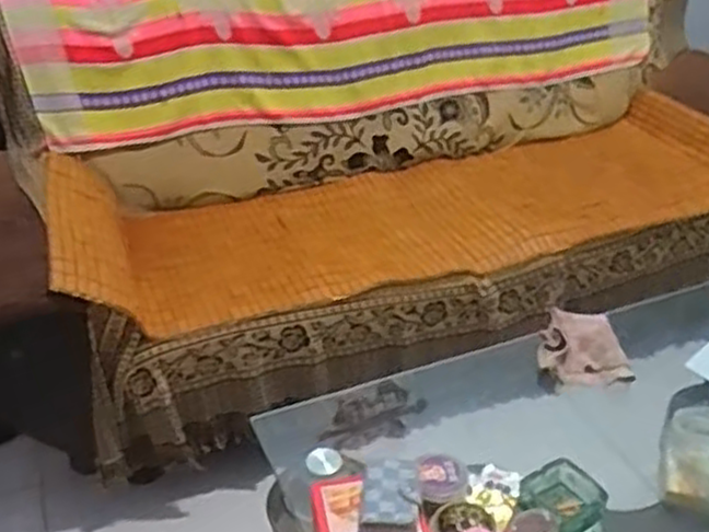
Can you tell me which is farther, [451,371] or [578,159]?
[578,159]

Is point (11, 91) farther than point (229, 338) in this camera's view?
Yes

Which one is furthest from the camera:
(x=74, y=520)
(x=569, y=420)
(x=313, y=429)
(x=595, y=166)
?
(x=595, y=166)

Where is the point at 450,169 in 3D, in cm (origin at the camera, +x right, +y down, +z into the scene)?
(23.9, -24.2, 203.5)

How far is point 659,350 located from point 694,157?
1.605 ft

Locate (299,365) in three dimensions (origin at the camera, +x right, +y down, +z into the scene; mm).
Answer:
(-110, 197, 1622)

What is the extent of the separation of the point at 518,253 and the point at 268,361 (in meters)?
0.596

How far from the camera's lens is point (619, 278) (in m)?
1.889

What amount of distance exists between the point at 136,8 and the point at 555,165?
42.27 inches

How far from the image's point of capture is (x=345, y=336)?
5.394 ft

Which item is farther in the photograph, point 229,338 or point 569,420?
point 569,420

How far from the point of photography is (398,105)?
2021 millimetres

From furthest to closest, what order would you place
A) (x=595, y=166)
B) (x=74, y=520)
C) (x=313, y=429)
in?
1. (x=595, y=166)
2. (x=74, y=520)
3. (x=313, y=429)

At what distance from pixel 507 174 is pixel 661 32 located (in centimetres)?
66.8

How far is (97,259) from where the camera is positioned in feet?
4.810

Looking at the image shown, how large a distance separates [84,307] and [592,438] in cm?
109.8

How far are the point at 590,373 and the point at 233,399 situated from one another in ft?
2.257

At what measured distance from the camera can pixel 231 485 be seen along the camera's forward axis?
167.9cm

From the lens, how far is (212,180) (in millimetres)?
1906

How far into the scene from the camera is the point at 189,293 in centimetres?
163.0

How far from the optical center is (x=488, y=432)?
6.098 ft

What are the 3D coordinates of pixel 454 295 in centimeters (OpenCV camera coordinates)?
(20.9, 6.0, 169.9)

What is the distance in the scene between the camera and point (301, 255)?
175.2 cm
